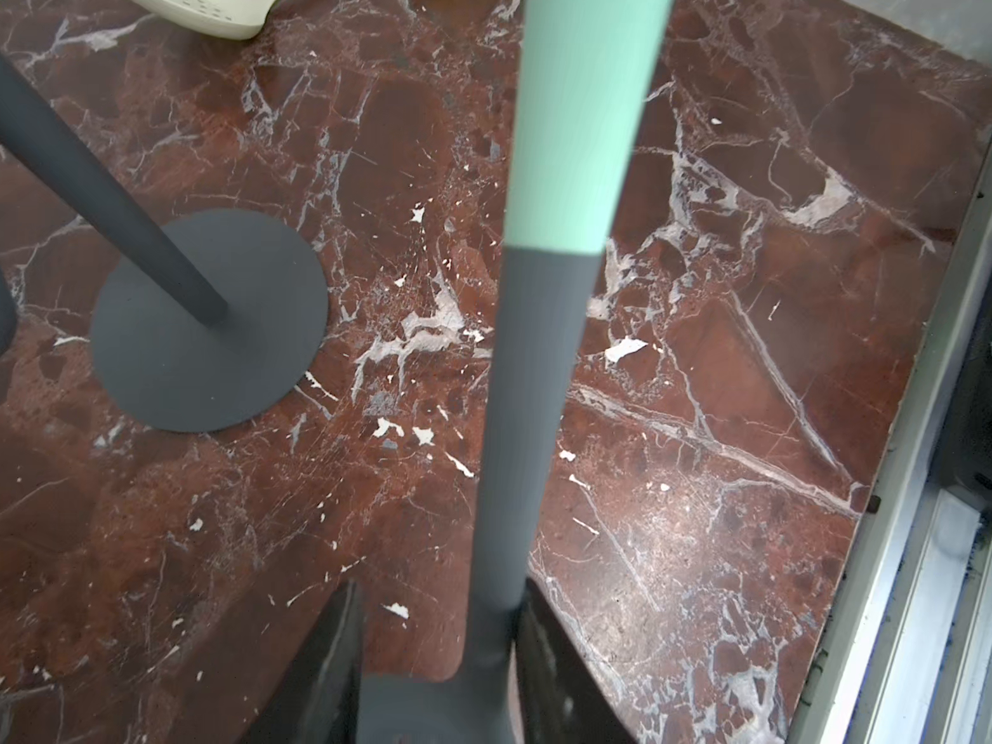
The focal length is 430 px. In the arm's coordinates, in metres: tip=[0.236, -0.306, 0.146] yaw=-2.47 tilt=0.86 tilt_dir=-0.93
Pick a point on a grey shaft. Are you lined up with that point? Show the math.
Grey shaft: at (9, 102)
Going straight down, the gripper lands at: (432, 573)
Gap right in the image: about -0.130 m
Gap up in the image: about 0.127 m
Image right, in the arm's axes = (cos(yaw), sin(yaw)) = (cos(-2.47), sin(-2.47)) = (-0.783, -0.622)
Image up, in the arm's axes = (-sin(yaw), cos(yaw)) = (0.622, -0.783)
Move = gap right * image right + gap up * image up = -0.130 * (-0.783, -0.622) + 0.127 * (0.622, -0.783) = (0.181, -0.019) m
Goal = tip + move = (0.236, -0.306) + (0.181, -0.019) = (0.417, -0.325) m
Distance to move = sqrt(0.181^2 + (-0.019)^2) = 0.182 m
Lined up (within 0.02 m)? 0.182 >= 0.02, so no
